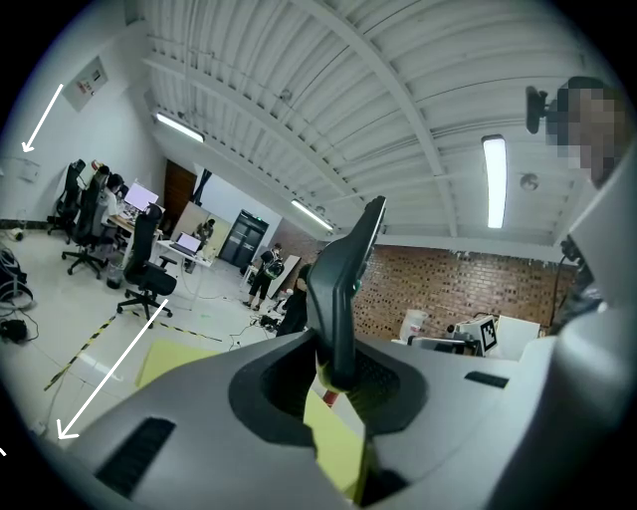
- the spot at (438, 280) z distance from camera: 6.6 ft.
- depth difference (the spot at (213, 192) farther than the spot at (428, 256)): 9.9 ft.
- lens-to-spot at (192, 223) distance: 13.6 ft.
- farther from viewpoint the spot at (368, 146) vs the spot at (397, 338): The spot at (397, 338).
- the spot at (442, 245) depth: 7.0 ft.
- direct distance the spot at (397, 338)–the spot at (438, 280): 3.7 ft.
